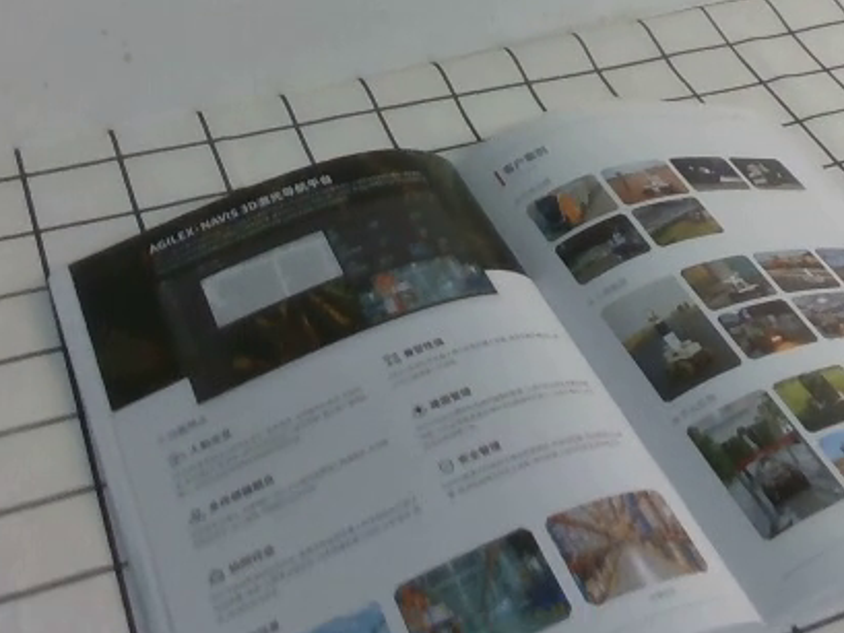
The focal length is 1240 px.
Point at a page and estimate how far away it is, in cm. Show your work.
Position in the image: (362, 448)
Edge pixels: (118, 519), (592, 375)
Size in the image = √((592 - 118)² + (519 - 375)²) = 495 px
True size ≈ 20.9 cm
Depth = focal length · true size / size in the image = 1240 · 20.9 / 495 = 52.4 cm
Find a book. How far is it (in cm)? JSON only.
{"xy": [541, 392], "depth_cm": 54.1}
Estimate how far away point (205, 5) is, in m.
0.67
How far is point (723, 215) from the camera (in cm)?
64.0
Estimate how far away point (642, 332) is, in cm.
57.7
